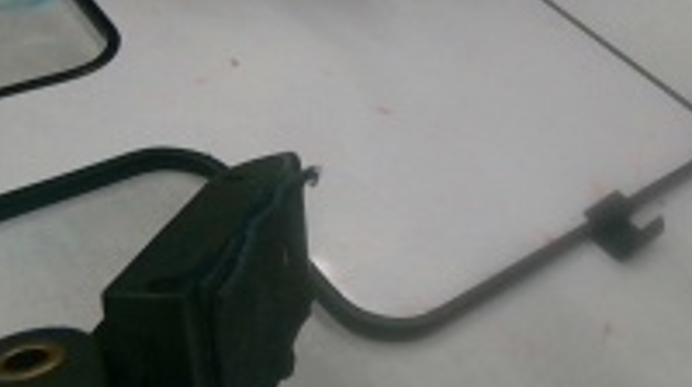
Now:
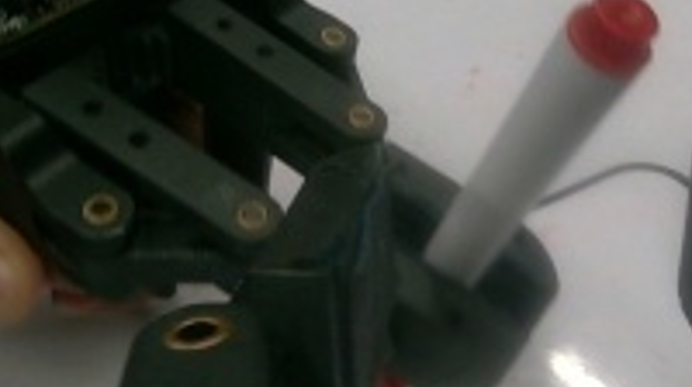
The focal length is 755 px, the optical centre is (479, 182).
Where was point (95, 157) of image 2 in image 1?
out of view
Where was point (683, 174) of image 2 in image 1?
out of view
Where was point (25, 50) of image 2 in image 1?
out of view
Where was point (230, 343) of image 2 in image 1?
on the gripper
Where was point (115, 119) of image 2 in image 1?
out of view
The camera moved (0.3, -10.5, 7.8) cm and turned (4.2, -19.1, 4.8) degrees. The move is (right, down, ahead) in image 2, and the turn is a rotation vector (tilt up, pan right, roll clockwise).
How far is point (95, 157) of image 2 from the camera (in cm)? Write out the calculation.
Match in image 1: out of view, so can't triangulate
Estimated depth ≈ 13.2 cm
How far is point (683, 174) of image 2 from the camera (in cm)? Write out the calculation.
Match in image 1: out of view, so can't triangulate
Estimated depth ≈ 27.7 cm
